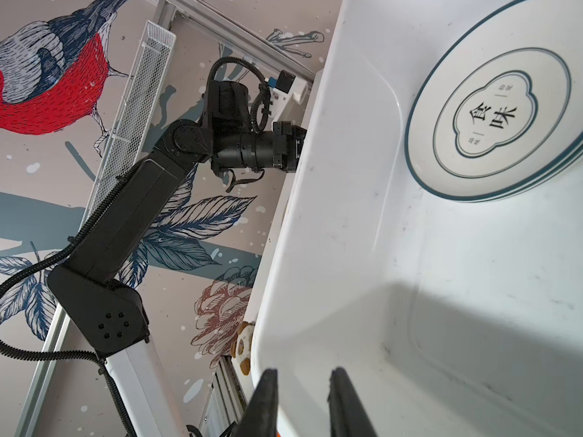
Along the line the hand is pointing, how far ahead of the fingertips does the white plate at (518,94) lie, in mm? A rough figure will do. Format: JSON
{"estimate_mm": 209}
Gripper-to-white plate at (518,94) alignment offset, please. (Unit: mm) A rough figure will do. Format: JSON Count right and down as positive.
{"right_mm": 192, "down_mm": -62}
